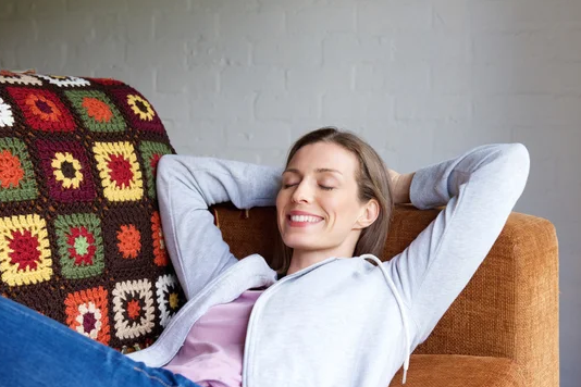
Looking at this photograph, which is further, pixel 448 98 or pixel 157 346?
pixel 448 98

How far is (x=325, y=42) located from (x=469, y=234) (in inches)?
58.7

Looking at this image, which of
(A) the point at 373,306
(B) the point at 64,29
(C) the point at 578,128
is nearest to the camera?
(A) the point at 373,306

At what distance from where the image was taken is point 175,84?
2.93m

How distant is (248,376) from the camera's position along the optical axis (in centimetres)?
120

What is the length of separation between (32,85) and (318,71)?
1393mm

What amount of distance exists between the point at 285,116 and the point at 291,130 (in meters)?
0.06

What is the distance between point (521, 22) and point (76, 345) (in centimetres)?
185

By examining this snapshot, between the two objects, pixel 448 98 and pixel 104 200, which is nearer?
pixel 104 200

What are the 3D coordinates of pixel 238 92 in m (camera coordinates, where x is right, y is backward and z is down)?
(-0.19, -2.82, -0.37)

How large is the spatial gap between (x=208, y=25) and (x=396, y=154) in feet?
2.86

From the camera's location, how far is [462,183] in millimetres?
1412

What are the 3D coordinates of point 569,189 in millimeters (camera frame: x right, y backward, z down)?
(874, -2392, -12)

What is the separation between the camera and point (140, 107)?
5.31 ft

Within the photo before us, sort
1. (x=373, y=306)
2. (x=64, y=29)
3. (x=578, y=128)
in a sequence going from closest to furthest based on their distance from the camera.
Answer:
(x=373, y=306), (x=578, y=128), (x=64, y=29)

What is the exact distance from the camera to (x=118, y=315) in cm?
144

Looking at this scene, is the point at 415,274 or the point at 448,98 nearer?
the point at 415,274

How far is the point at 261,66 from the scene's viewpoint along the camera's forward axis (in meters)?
2.78

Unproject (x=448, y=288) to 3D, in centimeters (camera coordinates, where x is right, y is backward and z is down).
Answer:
(27, -131, 16)

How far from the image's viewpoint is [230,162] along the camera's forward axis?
164 cm

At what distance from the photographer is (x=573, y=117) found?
236 centimetres

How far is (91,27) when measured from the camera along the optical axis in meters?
3.08

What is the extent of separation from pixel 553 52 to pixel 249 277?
1435mm
